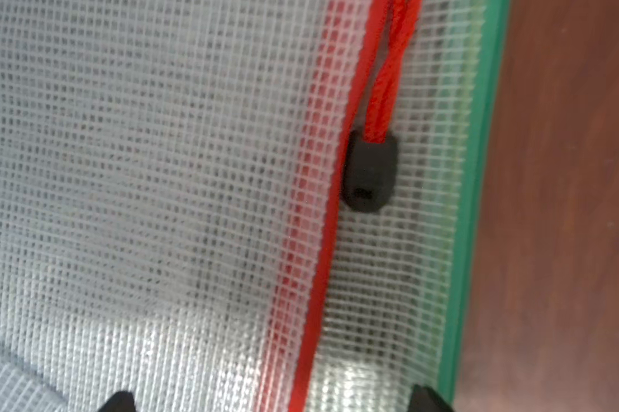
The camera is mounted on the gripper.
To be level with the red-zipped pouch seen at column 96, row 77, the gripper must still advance 0.059 m.
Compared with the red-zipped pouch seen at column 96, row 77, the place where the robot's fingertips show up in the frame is lower.
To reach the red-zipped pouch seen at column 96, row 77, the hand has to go left.
